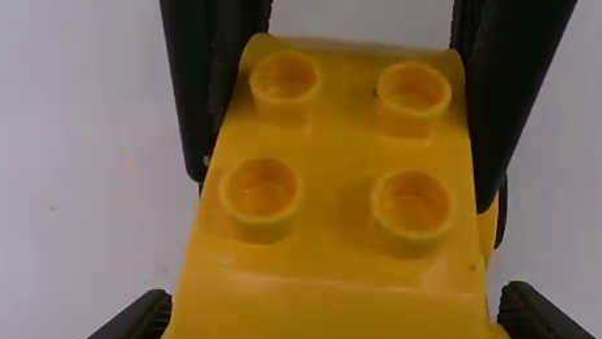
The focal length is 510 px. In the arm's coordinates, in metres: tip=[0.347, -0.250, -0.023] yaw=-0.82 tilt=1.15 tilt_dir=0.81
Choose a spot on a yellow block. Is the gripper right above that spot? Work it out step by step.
Yellow block: at (329, 318)
Going straight down, the gripper lands at: (335, 316)
Offset right in the image ≈ 0.003 m
Offset up in the image ≈ -0.014 m
Image right, in the arm's axes = (cos(yaw), sin(yaw)) = (cos(-0.82), sin(-0.82)) = (0.682, -0.731)
Image up, in the arm's axes = (-sin(yaw), cos(yaw)) = (0.731, 0.682)
Move = offset right × image right + offset up × image up = 0.003 × (0.682, -0.731) + (-0.014) × (0.731, 0.682) = (-0.008, -0.012) m
Goal = tip + move = (0.347, -0.250) + (-0.008, -0.012) = (0.339, -0.262) m
Distance to move = √((-0.008)² + (-0.012)²) = 0.014 m
Lined up (within 0.02 m)? 0.014 < 0.02, so yes
